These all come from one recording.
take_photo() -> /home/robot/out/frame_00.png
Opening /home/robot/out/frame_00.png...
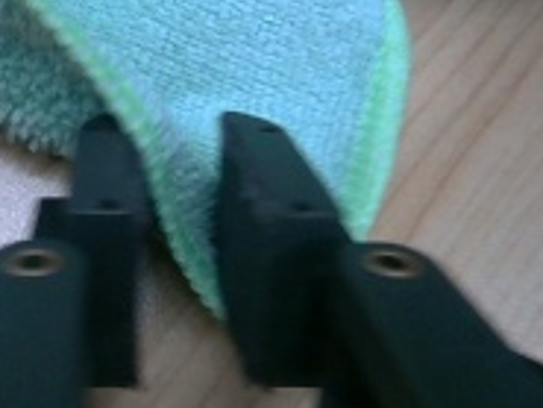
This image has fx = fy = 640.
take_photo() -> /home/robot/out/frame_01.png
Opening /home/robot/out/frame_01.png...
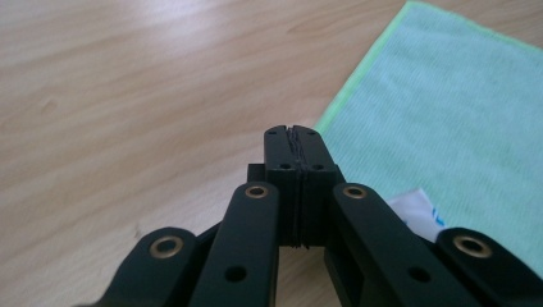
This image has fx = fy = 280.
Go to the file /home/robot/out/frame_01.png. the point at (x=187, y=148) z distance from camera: 5.9 inches
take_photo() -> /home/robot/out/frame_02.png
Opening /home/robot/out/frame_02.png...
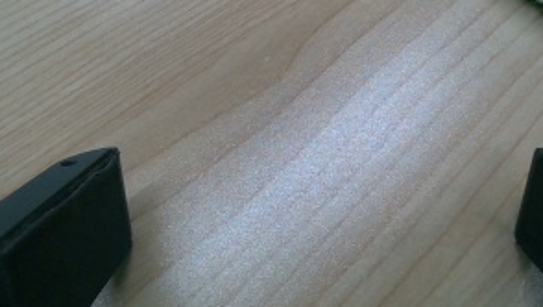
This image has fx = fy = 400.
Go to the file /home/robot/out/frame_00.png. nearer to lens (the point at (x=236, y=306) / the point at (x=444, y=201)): the point at (x=236, y=306)
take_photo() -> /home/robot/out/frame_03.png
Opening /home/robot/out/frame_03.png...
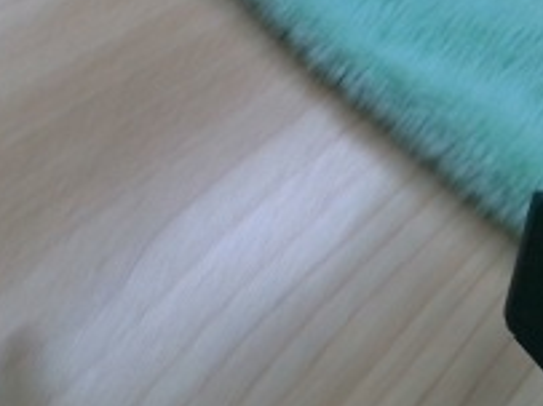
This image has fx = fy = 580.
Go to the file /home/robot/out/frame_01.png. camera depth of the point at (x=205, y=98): 6.5 inches
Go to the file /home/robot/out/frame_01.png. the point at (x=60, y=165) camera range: 5.4 inches
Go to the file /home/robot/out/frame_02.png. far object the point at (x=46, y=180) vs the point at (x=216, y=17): the point at (x=216, y=17)
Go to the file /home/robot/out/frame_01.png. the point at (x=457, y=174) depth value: 6.2 inches
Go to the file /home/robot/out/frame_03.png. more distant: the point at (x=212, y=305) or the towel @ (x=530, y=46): the towel @ (x=530, y=46)
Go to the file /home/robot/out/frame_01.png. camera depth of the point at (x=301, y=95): 6.8 inches
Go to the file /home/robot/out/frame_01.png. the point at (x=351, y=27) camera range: 8.2 inches
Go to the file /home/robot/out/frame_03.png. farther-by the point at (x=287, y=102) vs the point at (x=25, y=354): 1.5 inches
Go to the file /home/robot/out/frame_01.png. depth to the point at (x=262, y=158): 5.9 inches
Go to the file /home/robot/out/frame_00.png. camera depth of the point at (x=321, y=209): 3.1 inches
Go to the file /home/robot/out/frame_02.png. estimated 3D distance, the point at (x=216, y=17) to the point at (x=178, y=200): 2.3 inches
